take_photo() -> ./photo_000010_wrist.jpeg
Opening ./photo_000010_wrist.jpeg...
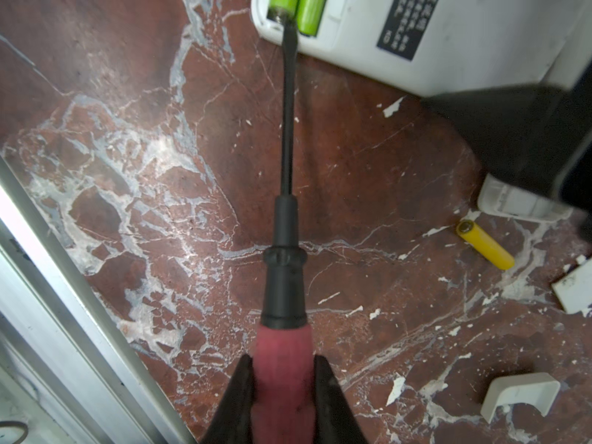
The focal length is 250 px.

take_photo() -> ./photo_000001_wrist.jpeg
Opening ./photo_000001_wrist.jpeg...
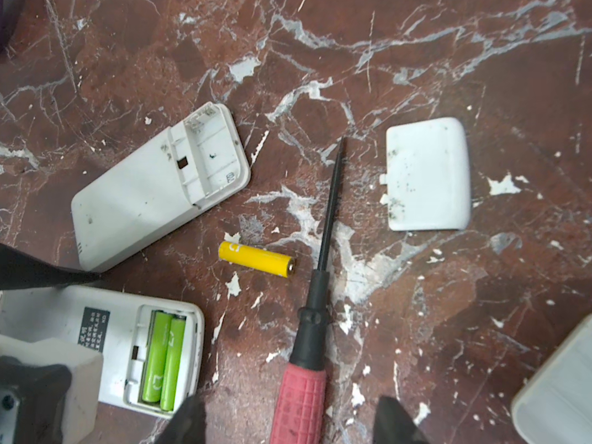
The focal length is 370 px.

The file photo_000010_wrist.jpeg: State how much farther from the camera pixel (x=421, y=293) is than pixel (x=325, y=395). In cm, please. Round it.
10 centimetres
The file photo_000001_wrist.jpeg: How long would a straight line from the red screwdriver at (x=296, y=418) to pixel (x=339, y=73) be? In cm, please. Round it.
16 centimetres
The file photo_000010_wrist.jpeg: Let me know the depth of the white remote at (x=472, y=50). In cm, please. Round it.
11 centimetres
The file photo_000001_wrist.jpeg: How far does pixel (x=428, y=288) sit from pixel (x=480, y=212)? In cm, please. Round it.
4 centimetres
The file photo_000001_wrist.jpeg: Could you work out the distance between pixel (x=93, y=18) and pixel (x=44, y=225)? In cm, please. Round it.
16 centimetres
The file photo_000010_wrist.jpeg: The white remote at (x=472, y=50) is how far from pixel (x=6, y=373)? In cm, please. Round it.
28 centimetres
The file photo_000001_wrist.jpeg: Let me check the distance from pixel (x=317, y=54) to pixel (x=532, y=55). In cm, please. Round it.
11 centimetres
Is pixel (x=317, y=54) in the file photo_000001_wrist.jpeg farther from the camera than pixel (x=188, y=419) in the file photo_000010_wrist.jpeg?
yes
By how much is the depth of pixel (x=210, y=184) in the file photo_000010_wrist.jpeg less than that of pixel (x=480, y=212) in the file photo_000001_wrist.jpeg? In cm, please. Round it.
5 centimetres
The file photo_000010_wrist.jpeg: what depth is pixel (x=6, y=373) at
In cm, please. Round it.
13 centimetres
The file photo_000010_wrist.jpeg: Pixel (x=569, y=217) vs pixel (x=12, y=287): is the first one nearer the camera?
no
